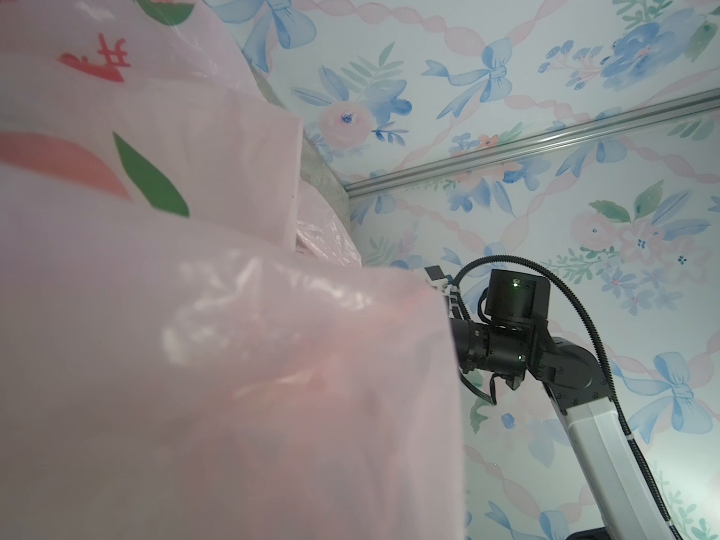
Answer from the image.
[request] Please report the distance between the lens and the point at (471,79).
[reply] Around 24.4 inches
[request] How far back from the lens is the point at (693,27)?
[reply] Around 21.8 inches
[request] what is distance of the point at (524,252) to the camera
[reply] Around 30.6 inches
[request] Which is nearest the camera out of the point at (684,426) and the point at (378,184)?
[reply] The point at (684,426)
